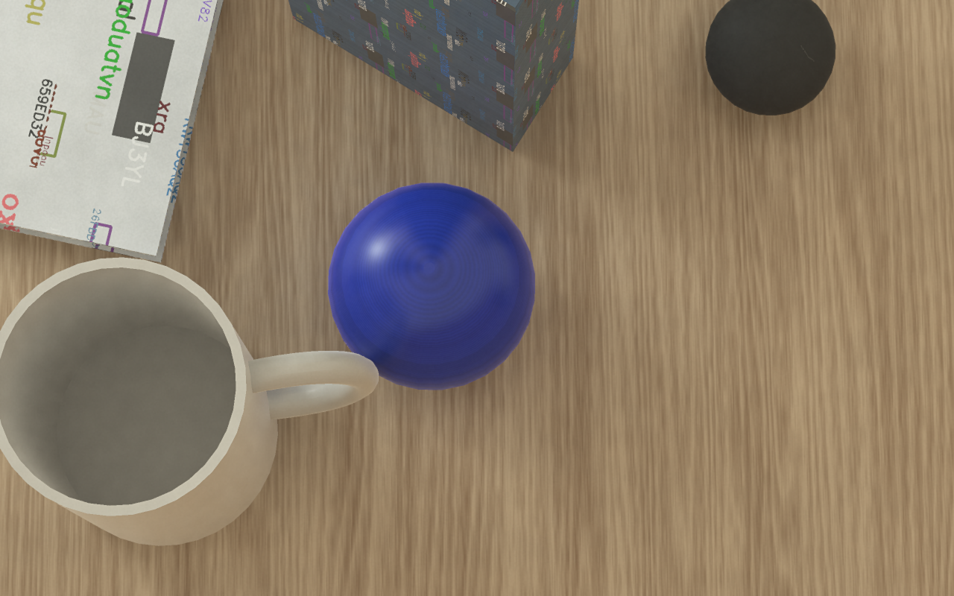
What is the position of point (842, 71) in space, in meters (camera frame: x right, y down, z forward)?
(0.123, -0.076, 0.922)

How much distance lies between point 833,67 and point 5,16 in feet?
0.915

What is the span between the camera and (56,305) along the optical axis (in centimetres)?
81.8

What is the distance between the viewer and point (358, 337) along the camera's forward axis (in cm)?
85.9

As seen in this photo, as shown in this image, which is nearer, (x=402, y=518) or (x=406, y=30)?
(x=406, y=30)

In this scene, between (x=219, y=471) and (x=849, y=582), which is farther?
(x=849, y=582)

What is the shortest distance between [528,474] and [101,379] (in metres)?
0.144

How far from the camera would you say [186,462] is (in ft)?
2.946

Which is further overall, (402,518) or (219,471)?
(402,518)

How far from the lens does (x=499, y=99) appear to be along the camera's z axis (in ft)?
2.806

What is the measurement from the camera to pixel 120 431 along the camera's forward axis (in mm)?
900

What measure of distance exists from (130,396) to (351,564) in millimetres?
92

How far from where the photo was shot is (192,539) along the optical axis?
2.928 ft

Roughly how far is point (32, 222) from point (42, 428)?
0.243ft

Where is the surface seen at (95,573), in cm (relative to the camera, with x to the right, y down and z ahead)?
(-12.5, 9.0, 89.6)

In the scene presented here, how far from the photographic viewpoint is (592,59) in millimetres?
923

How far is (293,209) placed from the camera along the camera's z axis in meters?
0.916
